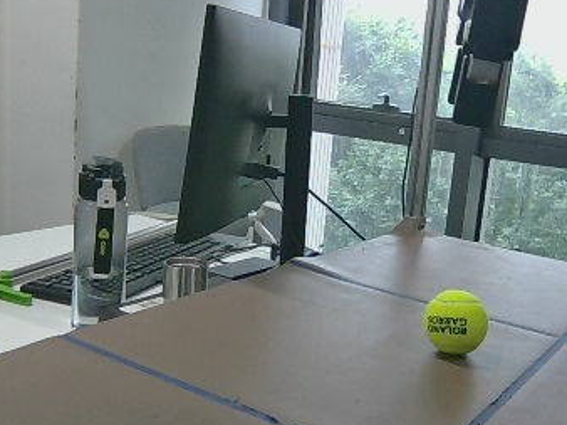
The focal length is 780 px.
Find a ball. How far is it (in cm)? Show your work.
Location: (457, 316)
Opposite edges: (455, 289), (455, 353)
Span in pixels = 353 - 289 = 64 px
True span ≈ 6.6 cm
Depth = focal length · true span / span in pixels = 780 · 6.6 / 64 = 80.4 cm
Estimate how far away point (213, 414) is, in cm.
63.9
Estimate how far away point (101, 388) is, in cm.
66.7
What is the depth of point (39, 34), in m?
2.31
